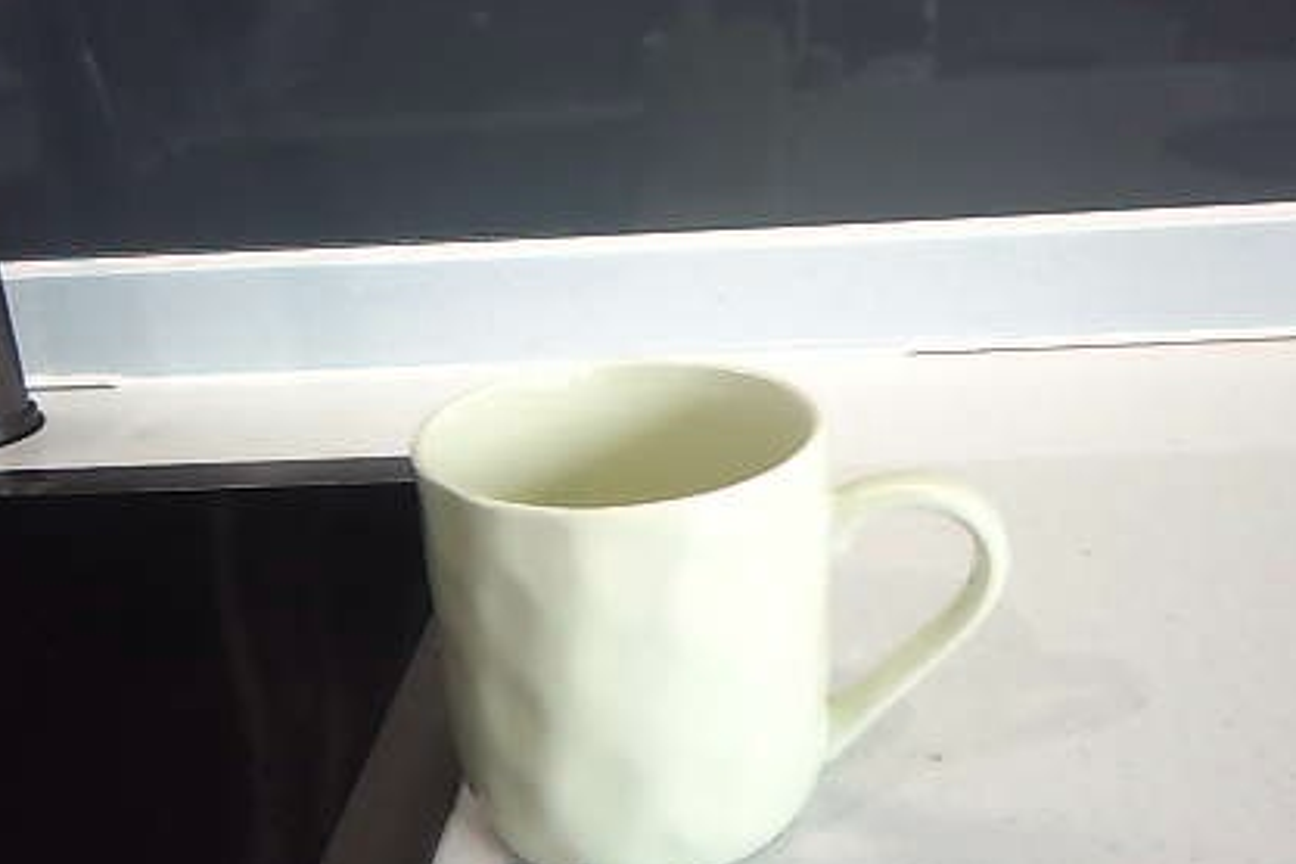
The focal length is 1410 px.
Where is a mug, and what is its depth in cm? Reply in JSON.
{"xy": [638, 523], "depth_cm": 25.5}
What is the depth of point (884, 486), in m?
0.304
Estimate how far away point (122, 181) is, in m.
0.620
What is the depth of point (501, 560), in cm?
26.6
